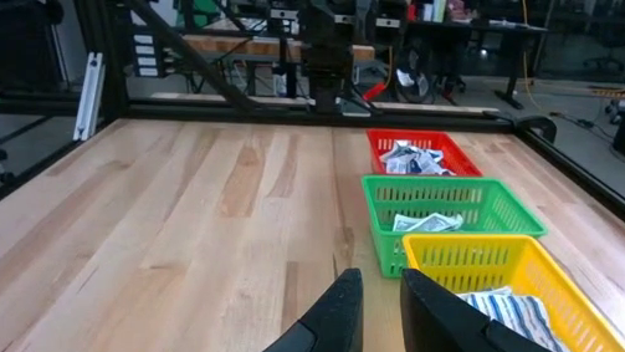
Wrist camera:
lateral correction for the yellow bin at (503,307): right
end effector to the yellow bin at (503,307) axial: 0.163 m
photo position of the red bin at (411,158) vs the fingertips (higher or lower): higher
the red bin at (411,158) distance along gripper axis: 0.379 m
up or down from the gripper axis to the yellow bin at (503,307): down
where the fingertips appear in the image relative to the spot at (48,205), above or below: below
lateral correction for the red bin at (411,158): right
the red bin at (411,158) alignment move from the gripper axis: right by 0.059 m and down by 0.041 m
